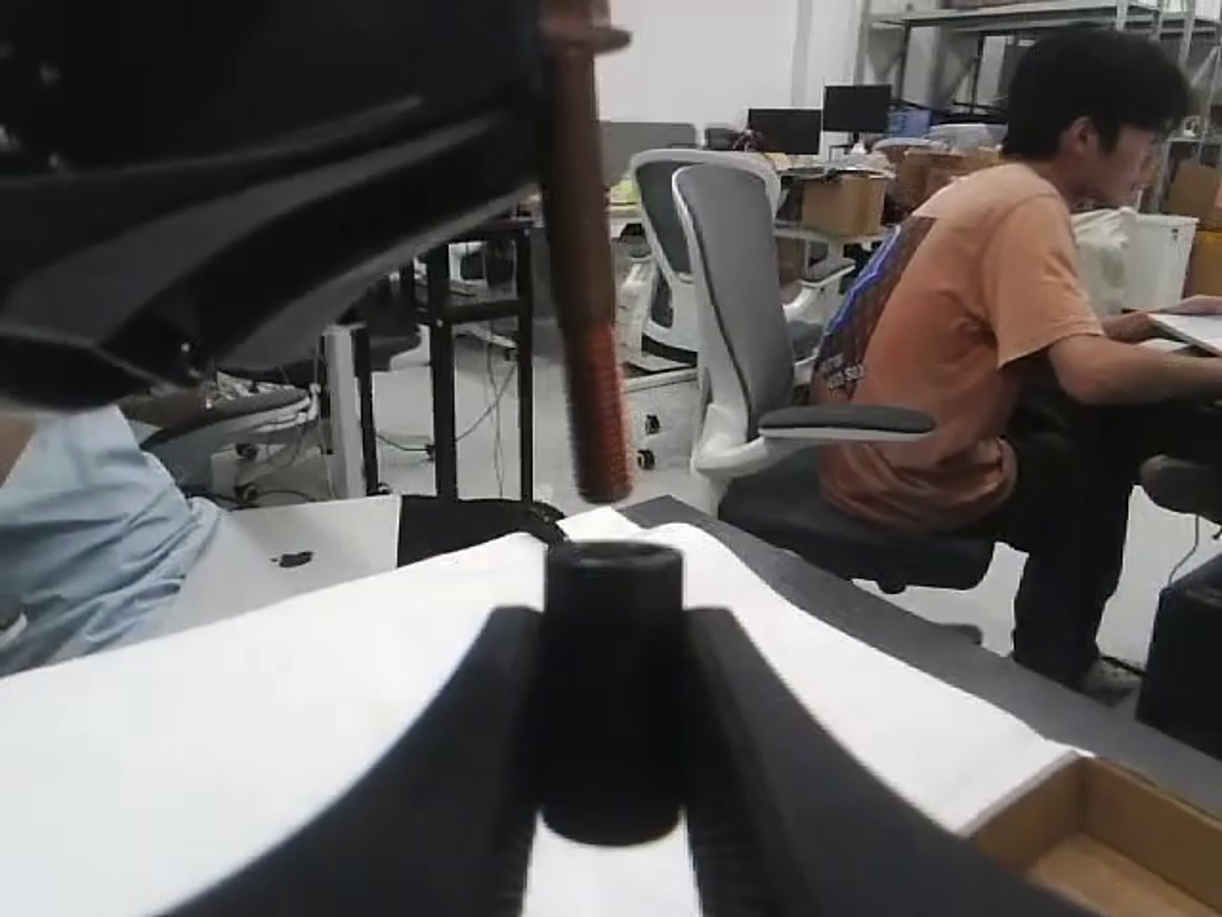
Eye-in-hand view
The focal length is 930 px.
Quick check: width of the cardboard box near (842, 205)? Answer in feet. A rough figure will do. Number only.

1

